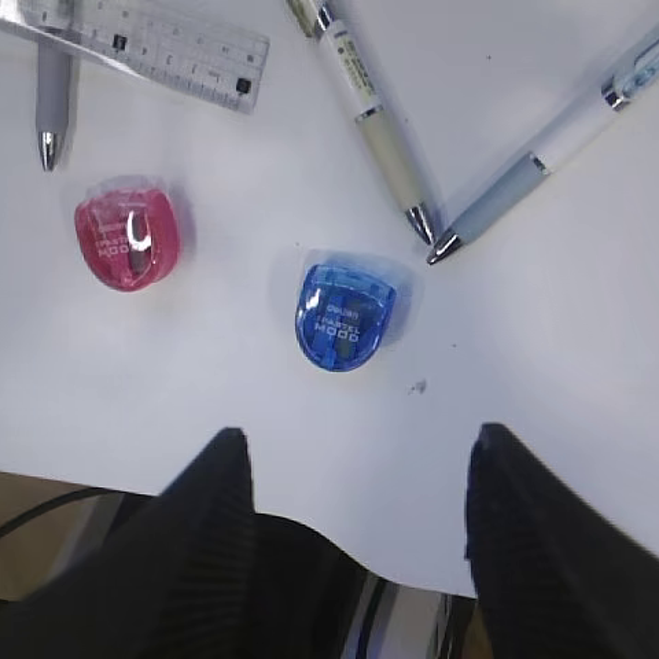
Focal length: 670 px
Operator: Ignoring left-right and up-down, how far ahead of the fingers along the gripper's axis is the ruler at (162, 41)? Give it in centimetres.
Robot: 18.5 cm more.
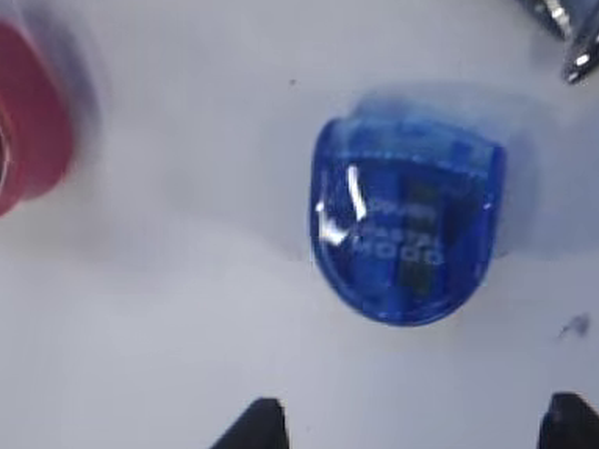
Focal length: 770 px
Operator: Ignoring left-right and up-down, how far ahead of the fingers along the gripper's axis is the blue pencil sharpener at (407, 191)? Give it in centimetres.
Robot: 3.5 cm more.
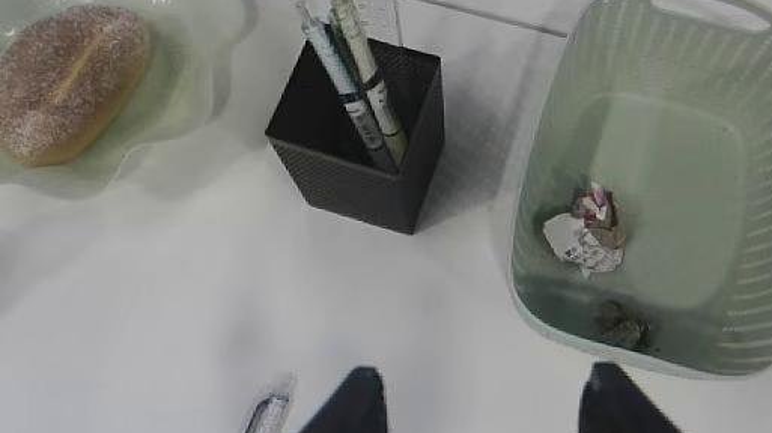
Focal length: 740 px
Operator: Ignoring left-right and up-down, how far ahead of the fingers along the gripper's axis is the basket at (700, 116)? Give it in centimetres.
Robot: 37.8 cm more.
